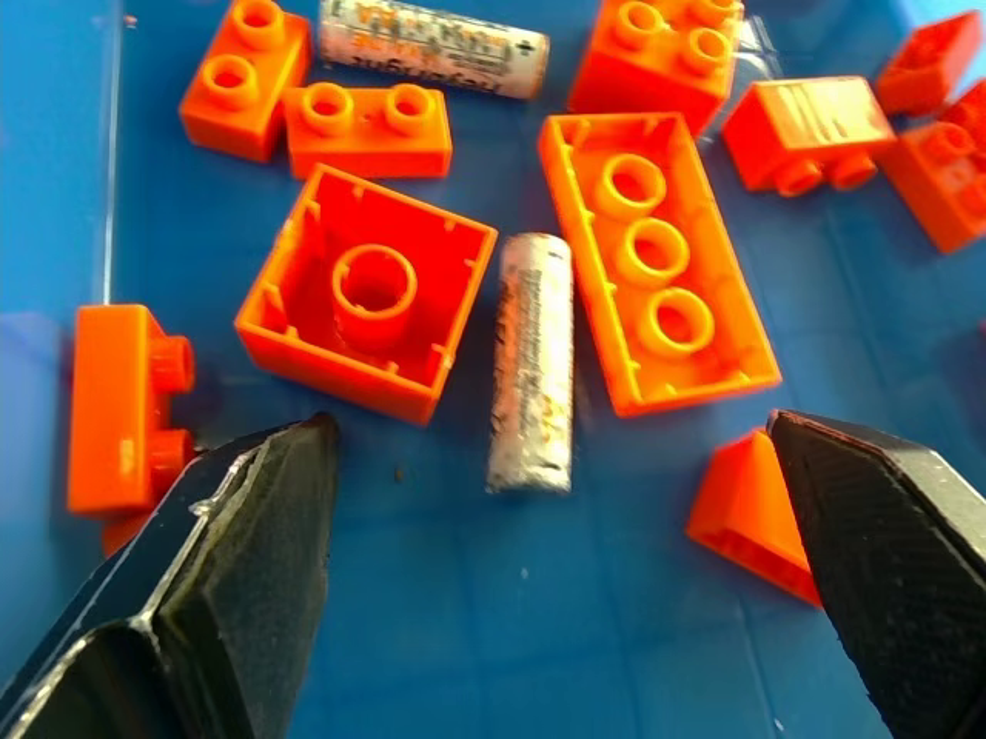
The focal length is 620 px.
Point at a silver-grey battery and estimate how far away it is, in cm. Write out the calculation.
Pixel: (532, 373)
Endpoints: (528, 491), (534, 232)
Apparent size = √((534 - 528)² + (491 - 232)²) = 259 px
Real size ≈ 4.7 cm
Depth = focal length × real size / apparent size = 620 × 4.7 / 259 = 11.3 cm
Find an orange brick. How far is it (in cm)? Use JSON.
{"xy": [258, 57], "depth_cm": 12.0}
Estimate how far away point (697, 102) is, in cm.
13.0
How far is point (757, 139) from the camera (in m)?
0.138
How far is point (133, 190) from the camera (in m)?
0.114
